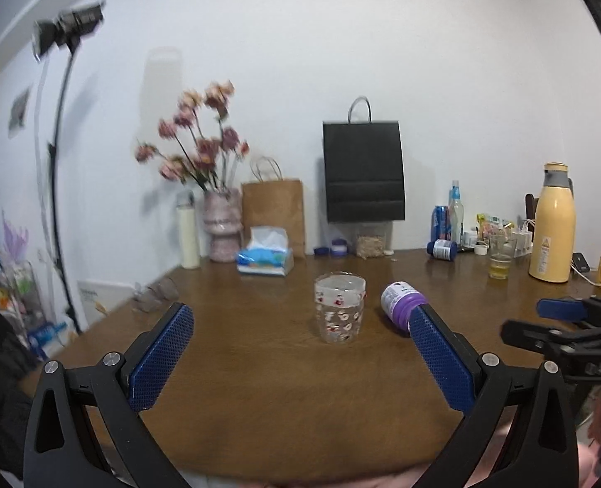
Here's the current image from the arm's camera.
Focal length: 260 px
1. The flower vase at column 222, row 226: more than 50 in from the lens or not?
no
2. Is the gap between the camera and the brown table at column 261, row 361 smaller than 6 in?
no
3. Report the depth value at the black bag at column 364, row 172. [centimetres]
75.9 cm
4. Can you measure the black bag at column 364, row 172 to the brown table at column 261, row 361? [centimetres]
63.5 cm
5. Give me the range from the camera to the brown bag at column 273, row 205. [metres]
0.846 m
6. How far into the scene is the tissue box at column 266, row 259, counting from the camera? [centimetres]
67.2 cm
